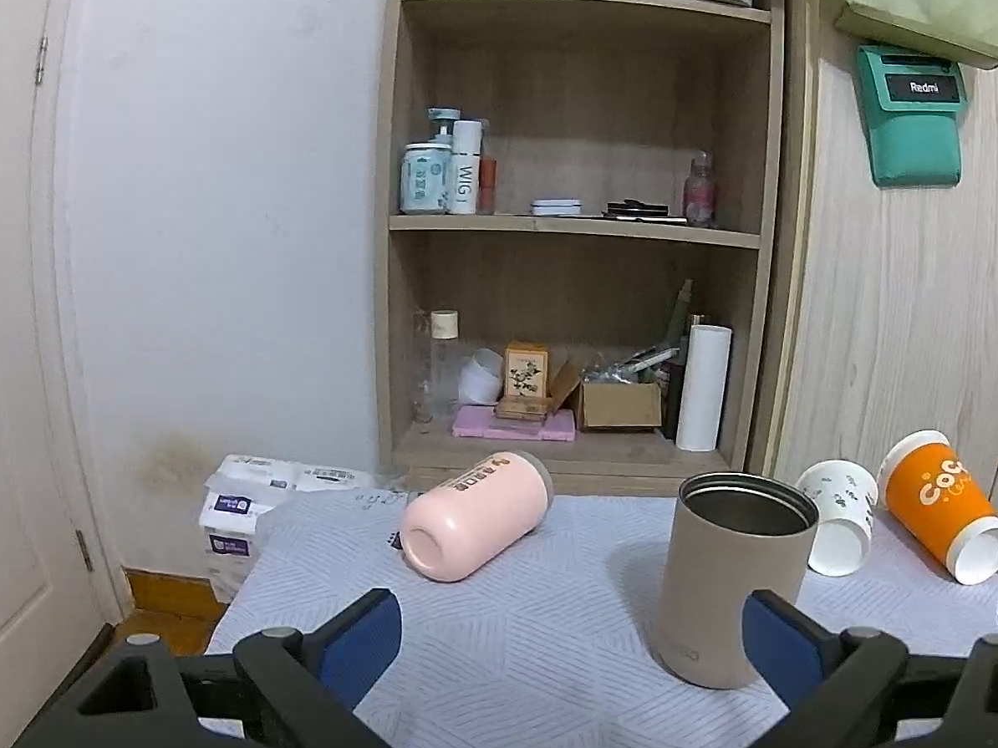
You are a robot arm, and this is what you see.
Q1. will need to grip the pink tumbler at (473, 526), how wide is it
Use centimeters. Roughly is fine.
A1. 6

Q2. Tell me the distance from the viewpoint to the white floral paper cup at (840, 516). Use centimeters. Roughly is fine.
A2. 42

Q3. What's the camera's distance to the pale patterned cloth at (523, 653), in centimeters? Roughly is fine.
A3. 35

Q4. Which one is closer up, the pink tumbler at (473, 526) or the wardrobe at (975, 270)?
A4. pink tumbler

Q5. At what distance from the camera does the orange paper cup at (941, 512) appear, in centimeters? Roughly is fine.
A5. 44

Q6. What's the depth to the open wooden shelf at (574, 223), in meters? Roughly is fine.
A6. 0.72

